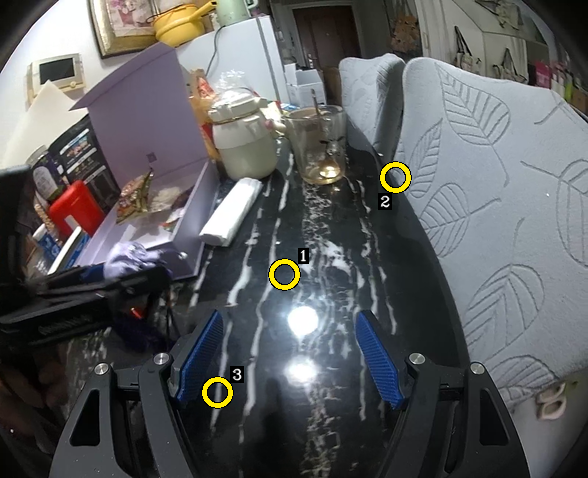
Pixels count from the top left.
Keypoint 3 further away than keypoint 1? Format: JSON {"result": false}
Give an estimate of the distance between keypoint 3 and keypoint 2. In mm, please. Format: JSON {"result_mm": 406}
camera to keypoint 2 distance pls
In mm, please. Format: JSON {"result_mm": 356}
